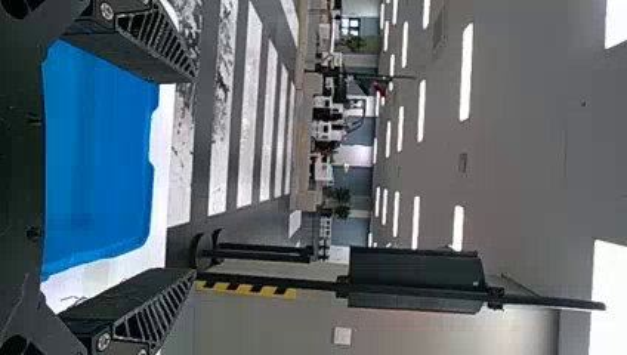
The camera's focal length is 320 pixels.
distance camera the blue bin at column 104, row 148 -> Its depth is about 0.446 m.
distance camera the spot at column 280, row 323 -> Its depth is about 2.444 m.
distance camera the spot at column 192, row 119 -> Its depth is about 2.309 m.
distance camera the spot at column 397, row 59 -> Its depth is about 9.662 m.
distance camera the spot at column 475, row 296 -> Its depth is about 1.606 m.
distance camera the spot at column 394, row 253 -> Its depth is about 1.765 m.
